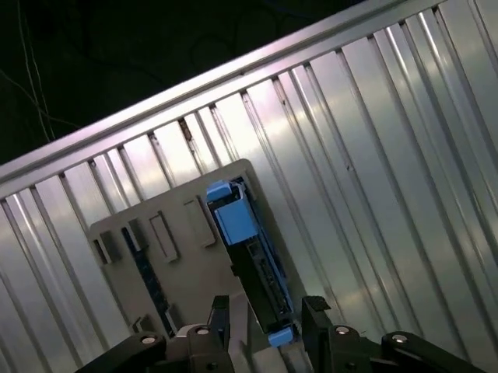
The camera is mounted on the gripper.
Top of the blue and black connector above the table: 165 mm
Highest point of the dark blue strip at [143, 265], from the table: 27 mm
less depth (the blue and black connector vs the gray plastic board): the blue and black connector
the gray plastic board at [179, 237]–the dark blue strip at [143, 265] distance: 50 mm
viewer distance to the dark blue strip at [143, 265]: 346 mm
